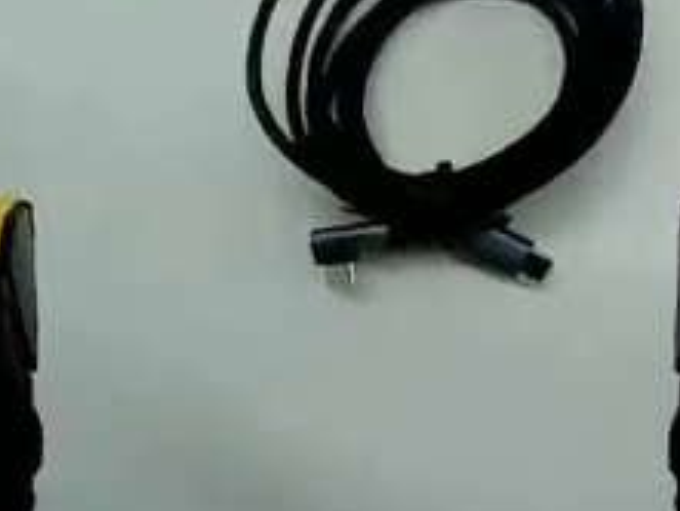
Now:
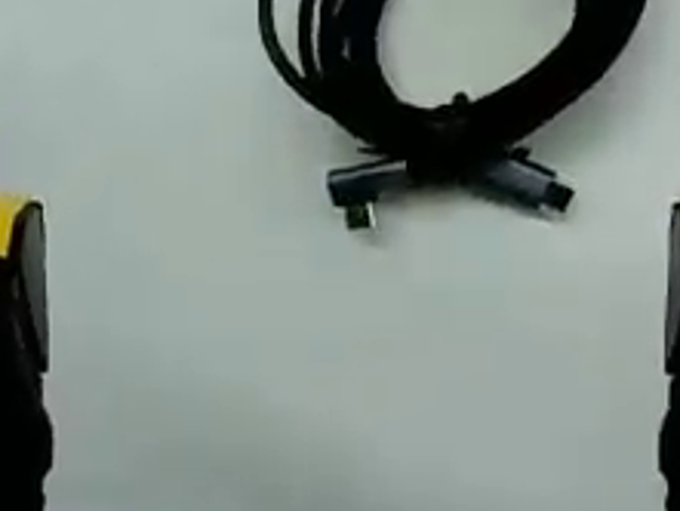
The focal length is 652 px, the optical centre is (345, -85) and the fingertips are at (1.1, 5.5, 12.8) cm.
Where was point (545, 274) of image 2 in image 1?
[522, 338]
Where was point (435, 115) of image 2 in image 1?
[418, 181]
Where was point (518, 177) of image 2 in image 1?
[497, 245]
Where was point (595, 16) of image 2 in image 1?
[582, 83]
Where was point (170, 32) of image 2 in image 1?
[161, 73]
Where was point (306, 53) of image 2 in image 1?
[293, 113]
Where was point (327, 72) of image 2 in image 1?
[314, 133]
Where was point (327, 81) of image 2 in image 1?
[313, 143]
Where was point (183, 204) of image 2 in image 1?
[169, 248]
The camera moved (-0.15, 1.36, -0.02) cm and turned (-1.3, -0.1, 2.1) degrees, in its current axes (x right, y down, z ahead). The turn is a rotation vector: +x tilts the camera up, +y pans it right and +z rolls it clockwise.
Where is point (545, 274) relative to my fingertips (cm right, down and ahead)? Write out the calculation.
Match in image 1: (522, 338)
Lens distortion: too large to triangulate
Depth by eye ≈ 13.6 cm
Right of the camera ≈ 4.9 cm
Down from the camera ≈ 8.8 cm
Offset = (right, down, depth) − fingertips = (4.9, 8.8, 13.6) − (1.1, 5.5, 12.8) = (3.8, 3.3, 0.8) cm
Would the fingertips close on that exact spot? no
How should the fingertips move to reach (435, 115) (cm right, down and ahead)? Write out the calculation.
Match in image 1: (418, 181)
Lens distortion: too large to triangulate
Depth by eye ≈ 15.8 cm
Right of the camera ≈ 2.3 cm
Down from the camera ≈ 5.0 cm
Offset = (right, down, depth) − fingertips = (2.3, 5.0, 15.8) − (1.1, 5.5, 12.8) = (1.2, -0.5, 3.0) cm
Would the fingertips close on that exact spot? no
